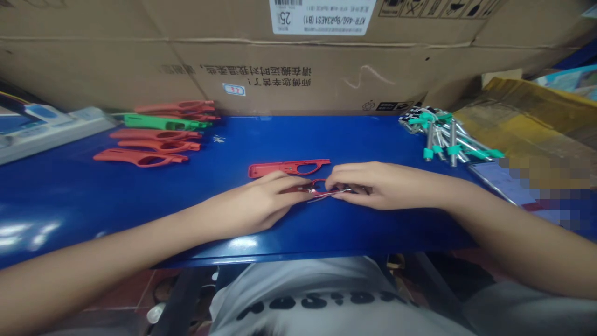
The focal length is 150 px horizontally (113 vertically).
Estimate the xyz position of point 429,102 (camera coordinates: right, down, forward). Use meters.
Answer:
(0.325, -0.223, 0.385)

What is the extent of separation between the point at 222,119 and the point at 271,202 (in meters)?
0.35

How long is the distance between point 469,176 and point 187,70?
1.975 ft

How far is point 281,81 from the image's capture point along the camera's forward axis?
308 millimetres

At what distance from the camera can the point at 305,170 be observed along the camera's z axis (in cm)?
27.6

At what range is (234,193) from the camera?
17.1 centimetres

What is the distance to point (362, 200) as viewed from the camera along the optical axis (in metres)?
0.20

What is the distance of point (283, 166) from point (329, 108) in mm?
241

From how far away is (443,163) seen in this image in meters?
0.31

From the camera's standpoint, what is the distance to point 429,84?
0.34m

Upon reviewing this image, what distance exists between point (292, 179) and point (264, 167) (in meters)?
0.10

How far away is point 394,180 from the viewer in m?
0.17

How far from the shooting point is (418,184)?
0.533 feet

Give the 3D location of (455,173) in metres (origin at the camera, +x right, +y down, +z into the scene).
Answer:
(0.304, 0.015, 0.300)

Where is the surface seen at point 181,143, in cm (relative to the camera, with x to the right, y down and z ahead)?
(-24.6, -6.6, 30.1)

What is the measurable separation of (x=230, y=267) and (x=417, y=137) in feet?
2.02

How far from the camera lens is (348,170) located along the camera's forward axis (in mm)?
194
